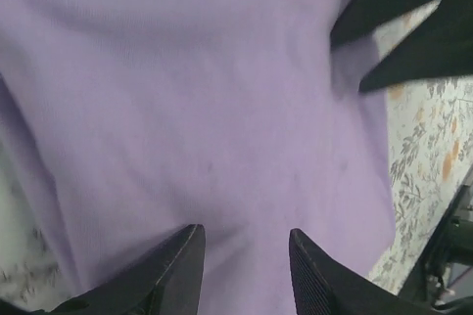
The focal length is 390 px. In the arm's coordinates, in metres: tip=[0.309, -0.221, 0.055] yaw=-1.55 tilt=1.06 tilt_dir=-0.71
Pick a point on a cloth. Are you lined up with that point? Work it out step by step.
Cloth: at (164, 91)
Spot straight below the gripper: (210, 226)
Offset right in the image ≈ -0.019 m
Offset up in the image ≈ 0.053 m
Image right, in the arm's axes = (cos(yaw), sin(yaw)) = (cos(-1.55), sin(-1.55)) = (0.021, -1.000)
Image up, in the arm's axes = (-sin(yaw), cos(yaw)) = (1.000, 0.021)
Move = offset right * image right + offset up * image up = -0.019 * (0.021, -1.000) + 0.053 * (1.000, 0.021) = (0.053, 0.020) m
Goal = tip + move = (0.309, -0.221) + (0.053, 0.020) = (0.362, -0.201) m
Length of the move = sqrt(0.053^2 + 0.020^2) = 0.057 m
Lined up (within 0.02 m)? 0.057 >= 0.02, so no
